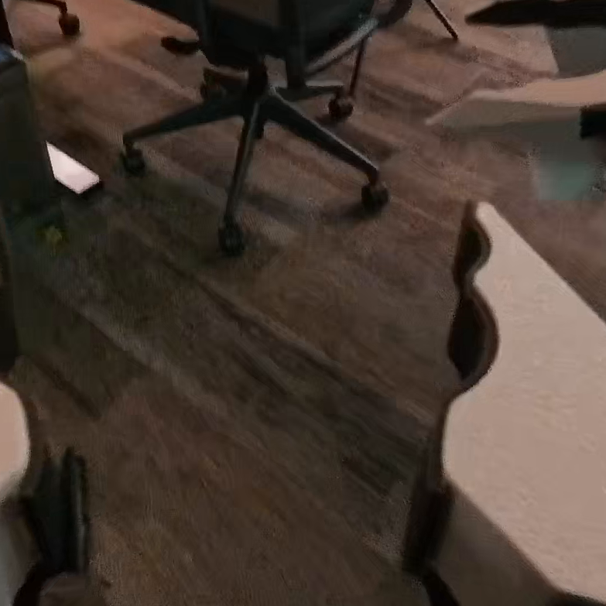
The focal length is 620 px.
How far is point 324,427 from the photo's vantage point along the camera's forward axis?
1.18 metres

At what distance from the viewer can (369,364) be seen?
4.192ft

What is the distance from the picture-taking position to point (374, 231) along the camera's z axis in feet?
5.00

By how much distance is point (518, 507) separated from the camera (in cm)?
7.3

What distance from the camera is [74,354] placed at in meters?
1.21

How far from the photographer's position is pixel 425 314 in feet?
4.50

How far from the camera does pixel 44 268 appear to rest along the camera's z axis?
1.34 meters
